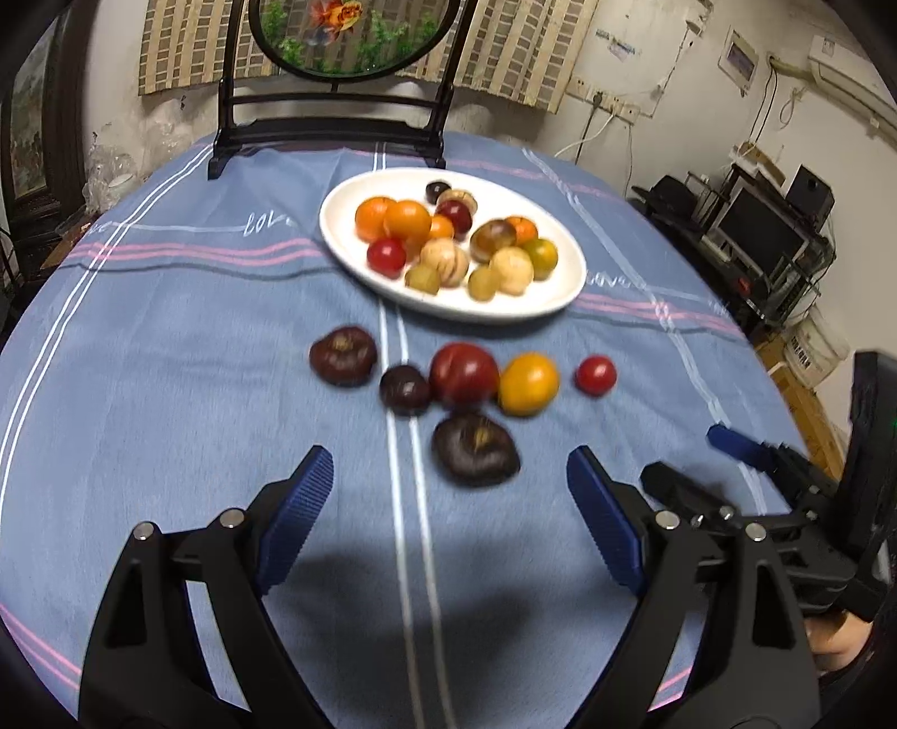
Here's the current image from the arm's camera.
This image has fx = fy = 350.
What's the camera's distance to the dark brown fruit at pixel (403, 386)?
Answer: Estimated at 19.1cm.
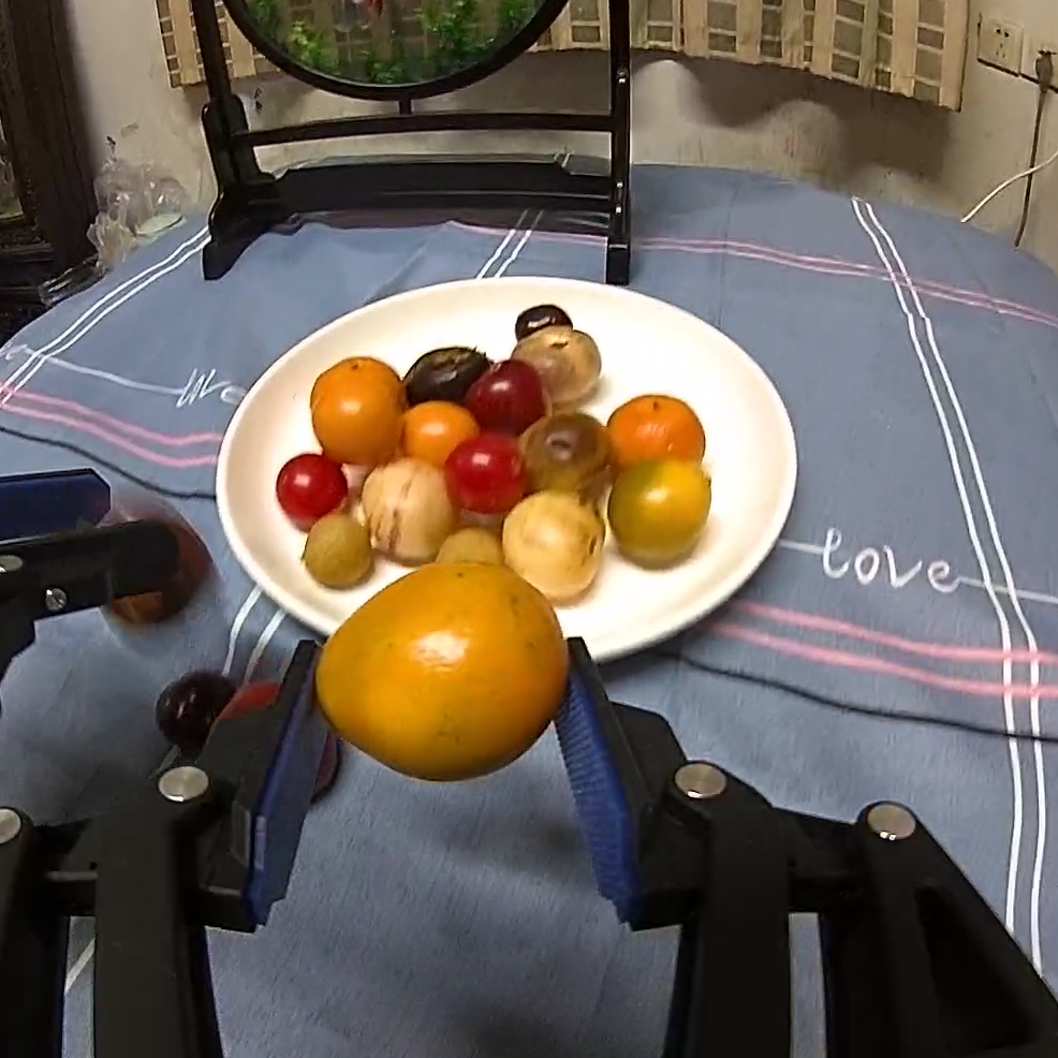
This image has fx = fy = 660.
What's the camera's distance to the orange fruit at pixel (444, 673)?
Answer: Estimated at 9.4cm.
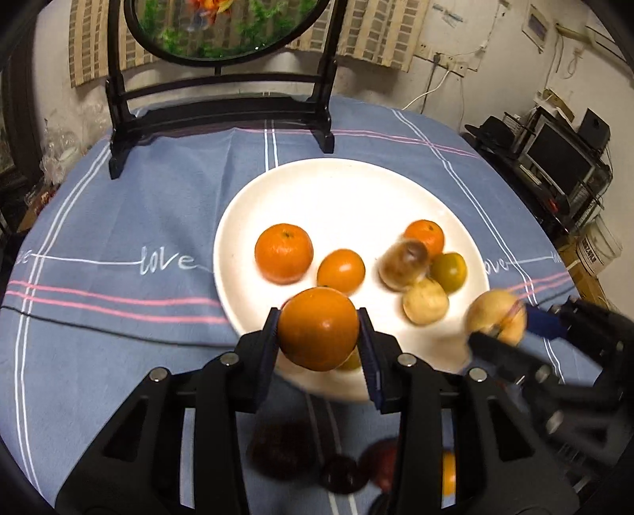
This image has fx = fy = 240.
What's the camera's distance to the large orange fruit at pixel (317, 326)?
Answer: Estimated at 9.5cm.
